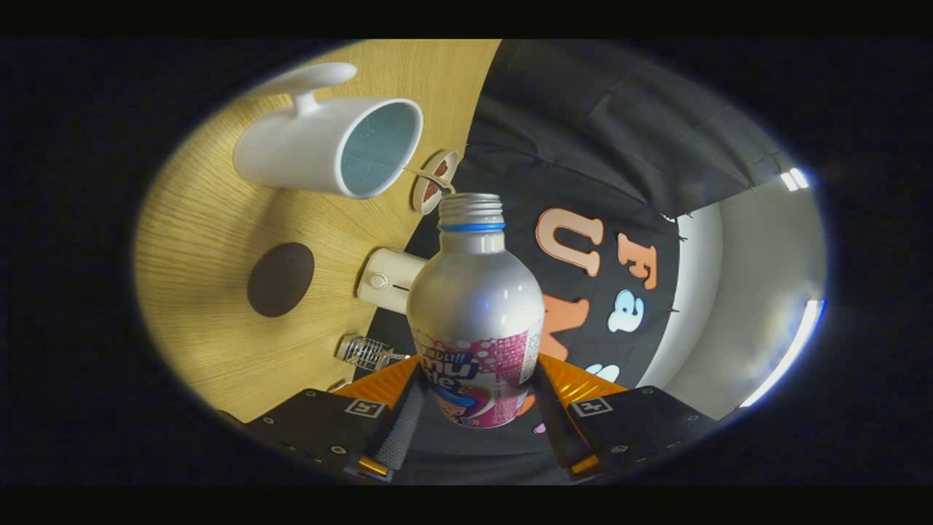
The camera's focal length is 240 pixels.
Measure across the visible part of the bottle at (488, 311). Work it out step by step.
Real span ≈ 6.2 cm
Edges: (408, 298), (542, 321)
Span in the image = √((542 − 408)² + (321 − 298)²) = 136 px
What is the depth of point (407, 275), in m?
0.418
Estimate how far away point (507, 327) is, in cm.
9.4
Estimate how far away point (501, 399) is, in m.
0.110
